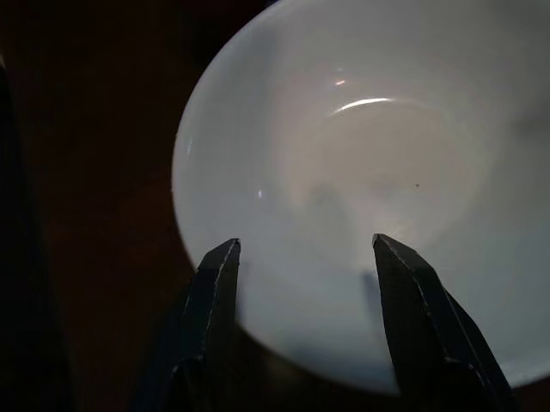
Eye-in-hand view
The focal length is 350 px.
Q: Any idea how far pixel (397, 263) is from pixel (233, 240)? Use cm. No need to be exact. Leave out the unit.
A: 5
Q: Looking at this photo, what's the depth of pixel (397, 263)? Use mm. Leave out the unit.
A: 89
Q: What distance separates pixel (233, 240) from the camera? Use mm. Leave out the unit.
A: 112
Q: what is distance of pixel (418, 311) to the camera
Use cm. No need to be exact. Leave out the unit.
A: 8
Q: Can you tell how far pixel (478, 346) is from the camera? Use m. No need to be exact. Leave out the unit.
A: 0.07
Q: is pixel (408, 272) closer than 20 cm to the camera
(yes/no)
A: Yes.
